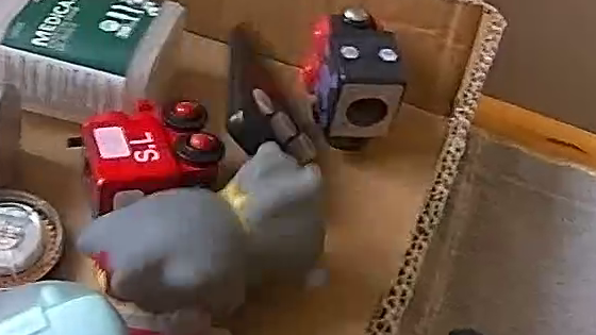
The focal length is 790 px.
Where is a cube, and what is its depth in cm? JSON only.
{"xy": [356, 84], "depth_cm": 29.9}
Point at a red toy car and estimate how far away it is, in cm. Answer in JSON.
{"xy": [143, 153], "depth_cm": 28.4}
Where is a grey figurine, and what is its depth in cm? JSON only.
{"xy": [212, 228], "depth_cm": 23.5}
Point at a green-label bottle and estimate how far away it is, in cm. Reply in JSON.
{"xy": [73, 36], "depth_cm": 31.8}
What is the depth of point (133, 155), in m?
0.282
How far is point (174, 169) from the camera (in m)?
0.278
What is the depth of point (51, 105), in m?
0.321
